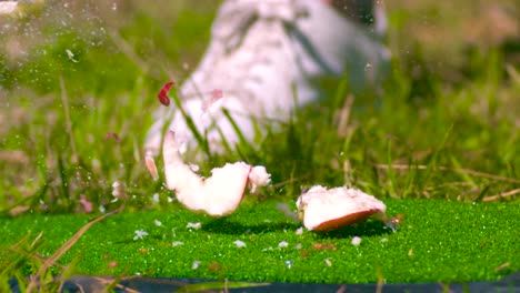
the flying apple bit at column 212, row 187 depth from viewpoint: 0.77 metres.
